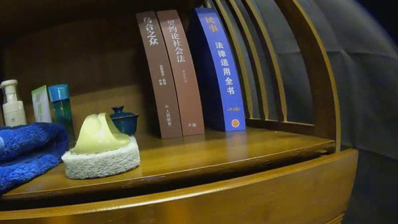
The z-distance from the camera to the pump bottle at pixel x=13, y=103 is 29.4 cm.
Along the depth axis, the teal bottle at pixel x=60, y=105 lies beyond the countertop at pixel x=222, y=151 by 11.3 cm.
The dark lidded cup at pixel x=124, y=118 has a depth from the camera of 35.7 cm.
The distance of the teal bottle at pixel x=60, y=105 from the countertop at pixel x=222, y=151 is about 29.3 cm.
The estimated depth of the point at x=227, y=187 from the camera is 13.1 cm.
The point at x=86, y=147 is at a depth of 15.4 cm.
